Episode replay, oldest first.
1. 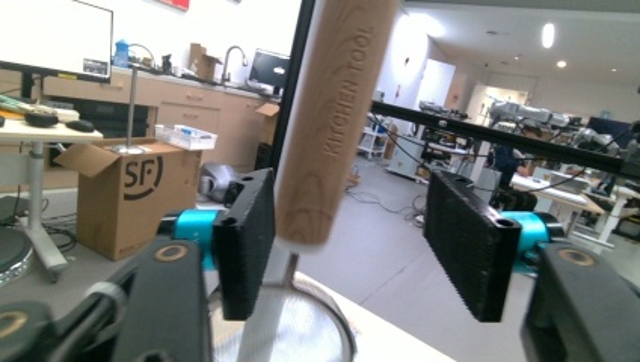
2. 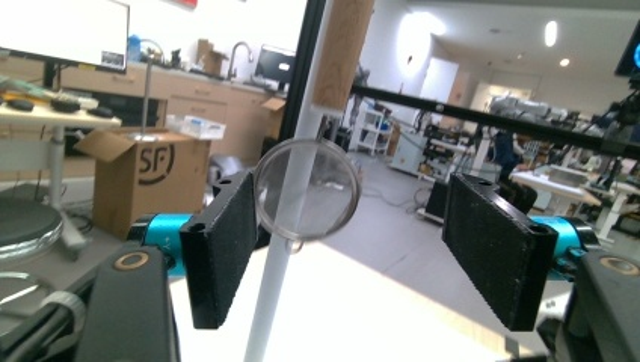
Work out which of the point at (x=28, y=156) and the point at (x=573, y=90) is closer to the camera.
point at (x=28, y=156)

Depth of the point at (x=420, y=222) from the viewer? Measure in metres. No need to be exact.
3.0

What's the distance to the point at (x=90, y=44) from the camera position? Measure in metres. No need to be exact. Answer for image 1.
1.5

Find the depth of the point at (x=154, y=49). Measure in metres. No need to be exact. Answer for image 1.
2.8

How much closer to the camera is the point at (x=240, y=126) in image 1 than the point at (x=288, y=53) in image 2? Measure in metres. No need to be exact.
0.5

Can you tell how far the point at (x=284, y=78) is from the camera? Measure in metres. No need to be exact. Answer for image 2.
3.6

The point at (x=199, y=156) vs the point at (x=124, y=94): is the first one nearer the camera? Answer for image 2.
yes

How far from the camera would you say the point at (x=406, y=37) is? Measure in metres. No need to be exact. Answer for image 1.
4.9

